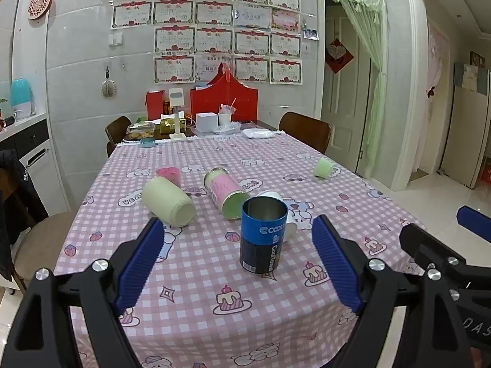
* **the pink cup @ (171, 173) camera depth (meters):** 0.51
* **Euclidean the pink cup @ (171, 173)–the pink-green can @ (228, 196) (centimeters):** 16
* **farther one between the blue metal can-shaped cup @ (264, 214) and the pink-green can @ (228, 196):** pink-green can
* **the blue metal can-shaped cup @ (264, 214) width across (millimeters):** 59
